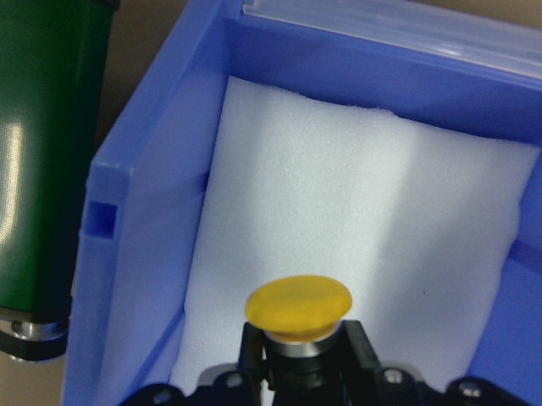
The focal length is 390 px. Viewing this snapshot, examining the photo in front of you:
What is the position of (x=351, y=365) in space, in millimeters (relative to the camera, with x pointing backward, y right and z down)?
(-131, 26, 54)

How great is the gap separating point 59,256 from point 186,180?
78 mm

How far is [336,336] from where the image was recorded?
145 millimetres

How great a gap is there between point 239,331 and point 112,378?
10.5cm

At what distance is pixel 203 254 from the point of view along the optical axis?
0.734ft

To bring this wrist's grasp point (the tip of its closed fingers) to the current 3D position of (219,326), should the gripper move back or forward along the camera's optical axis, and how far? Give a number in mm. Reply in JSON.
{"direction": "forward", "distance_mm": 70}

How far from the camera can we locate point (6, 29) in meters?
0.171

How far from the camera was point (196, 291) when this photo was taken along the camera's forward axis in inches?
8.95

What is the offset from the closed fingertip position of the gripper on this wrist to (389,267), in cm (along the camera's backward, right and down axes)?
(-6.3, 5.4, -2.1)

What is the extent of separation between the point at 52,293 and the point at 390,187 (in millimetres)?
182

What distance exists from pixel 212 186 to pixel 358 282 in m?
0.099

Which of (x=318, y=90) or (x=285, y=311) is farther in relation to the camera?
(x=318, y=90)

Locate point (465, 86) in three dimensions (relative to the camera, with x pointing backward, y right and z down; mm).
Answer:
(-180, 88, -53)

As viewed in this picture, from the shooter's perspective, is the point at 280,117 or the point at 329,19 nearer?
the point at 329,19

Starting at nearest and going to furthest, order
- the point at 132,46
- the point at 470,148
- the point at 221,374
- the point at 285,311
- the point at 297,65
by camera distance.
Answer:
the point at 221,374 → the point at 285,311 → the point at 297,65 → the point at 470,148 → the point at 132,46

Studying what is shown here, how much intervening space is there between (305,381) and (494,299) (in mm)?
142

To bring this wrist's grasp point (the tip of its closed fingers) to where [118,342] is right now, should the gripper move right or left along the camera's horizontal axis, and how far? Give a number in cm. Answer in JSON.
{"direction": "left", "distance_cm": 6.3}

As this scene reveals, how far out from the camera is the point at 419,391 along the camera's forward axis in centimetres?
10.8

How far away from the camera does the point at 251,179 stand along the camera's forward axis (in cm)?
21.6

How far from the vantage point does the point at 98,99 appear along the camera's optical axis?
187mm

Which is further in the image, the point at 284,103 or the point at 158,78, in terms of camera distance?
the point at 284,103

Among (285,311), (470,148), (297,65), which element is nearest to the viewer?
(285,311)

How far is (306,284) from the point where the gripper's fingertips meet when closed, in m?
0.024

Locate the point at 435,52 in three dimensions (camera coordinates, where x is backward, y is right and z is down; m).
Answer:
(-0.169, 0.070, -0.065)

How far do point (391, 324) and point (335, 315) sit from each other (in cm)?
10.0

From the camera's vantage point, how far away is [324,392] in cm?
13.8

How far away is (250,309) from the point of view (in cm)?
14.9
